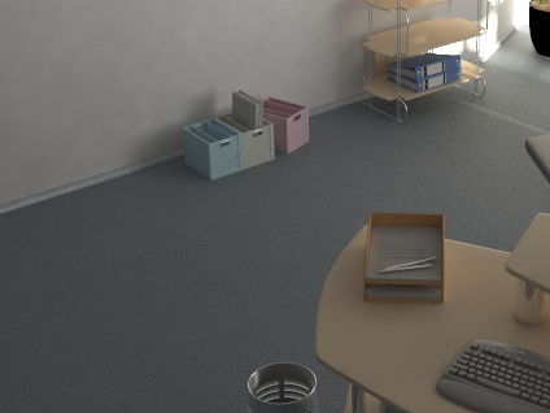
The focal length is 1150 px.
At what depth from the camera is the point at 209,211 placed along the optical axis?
5.32 m

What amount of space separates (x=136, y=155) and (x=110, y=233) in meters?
0.65

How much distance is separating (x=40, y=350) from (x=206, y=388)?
683 mm

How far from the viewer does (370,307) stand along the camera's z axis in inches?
127

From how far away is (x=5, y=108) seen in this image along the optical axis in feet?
17.1

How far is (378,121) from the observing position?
6131 mm

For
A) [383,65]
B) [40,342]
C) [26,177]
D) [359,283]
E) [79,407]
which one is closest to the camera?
[359,283]

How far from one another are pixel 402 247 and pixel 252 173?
2.34 metres

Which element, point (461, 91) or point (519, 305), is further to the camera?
point (461, 91)

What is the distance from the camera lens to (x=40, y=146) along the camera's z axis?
5393 millimetres

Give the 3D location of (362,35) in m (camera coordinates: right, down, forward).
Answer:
(0.48, -0.93, 6.26)

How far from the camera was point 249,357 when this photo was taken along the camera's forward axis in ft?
14.1

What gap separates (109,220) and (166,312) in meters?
0.83

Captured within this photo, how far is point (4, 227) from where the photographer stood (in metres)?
5.26

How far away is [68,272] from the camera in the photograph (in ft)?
16.1

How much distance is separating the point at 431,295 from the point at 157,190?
252 cm

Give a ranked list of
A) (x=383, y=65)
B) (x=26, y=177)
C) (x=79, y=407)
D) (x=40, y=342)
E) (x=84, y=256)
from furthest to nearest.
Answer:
1. (x=383, y=65)
2. (x=26, y=177)
3. (x=84, y=256)
4. (x=40, y=342)
5. (x=79, y=407)

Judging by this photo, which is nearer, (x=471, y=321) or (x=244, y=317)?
(x=471, y=321)

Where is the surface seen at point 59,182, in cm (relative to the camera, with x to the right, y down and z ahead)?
(-100, -12, 552)

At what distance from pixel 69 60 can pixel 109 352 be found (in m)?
1.54

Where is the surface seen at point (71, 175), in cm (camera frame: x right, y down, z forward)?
(-95, -15, 555)

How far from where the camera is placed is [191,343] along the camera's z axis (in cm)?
441
